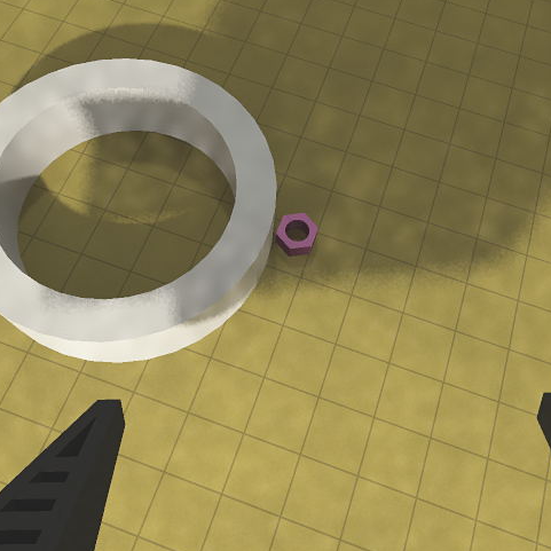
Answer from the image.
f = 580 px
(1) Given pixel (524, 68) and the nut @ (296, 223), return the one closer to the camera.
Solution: the nut @ (296, 223)
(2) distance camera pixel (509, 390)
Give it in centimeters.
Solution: approximately 18.6 cm
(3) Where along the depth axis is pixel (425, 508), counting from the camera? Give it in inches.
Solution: approximately 6.7 in
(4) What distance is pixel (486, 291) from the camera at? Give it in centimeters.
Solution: approximately 19.8 cm
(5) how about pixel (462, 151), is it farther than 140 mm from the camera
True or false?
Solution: true
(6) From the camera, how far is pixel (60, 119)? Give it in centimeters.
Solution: approximately 19.7 cm
